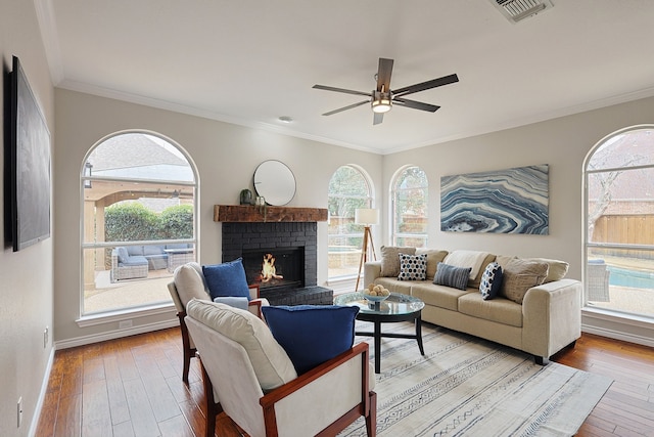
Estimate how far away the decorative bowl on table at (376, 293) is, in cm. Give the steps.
Edges: (362, 291), (390, 294)
Physical size ≈ 26.8 cm
Size in pixels = √((390 - 362)² + (294 - 291)²) = 28 px
Focal length ≈ 330 px
Distance from the camera = focal length × physical size / size in pixels = 330 × 26.8 / 28 = 315.9 cm
